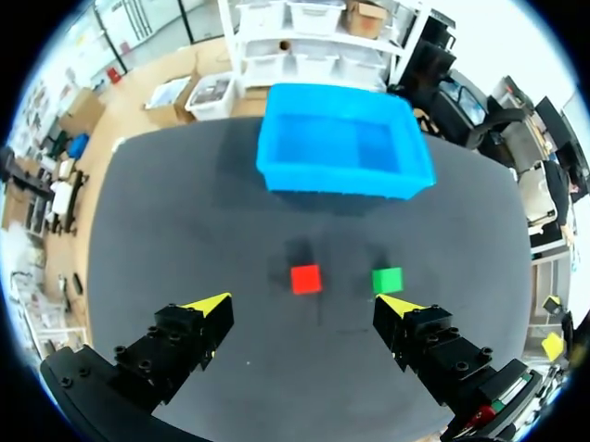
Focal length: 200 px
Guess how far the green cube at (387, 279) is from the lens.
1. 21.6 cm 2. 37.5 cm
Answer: 1
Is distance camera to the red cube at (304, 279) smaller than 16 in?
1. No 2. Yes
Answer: 2
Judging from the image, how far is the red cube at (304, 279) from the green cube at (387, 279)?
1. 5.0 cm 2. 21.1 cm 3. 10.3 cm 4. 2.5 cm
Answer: 3
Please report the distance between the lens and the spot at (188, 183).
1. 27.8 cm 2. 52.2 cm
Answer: 1
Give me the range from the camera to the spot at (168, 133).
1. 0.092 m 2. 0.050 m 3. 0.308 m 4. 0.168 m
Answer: 3
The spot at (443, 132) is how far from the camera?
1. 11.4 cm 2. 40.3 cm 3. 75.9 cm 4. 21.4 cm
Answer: 3
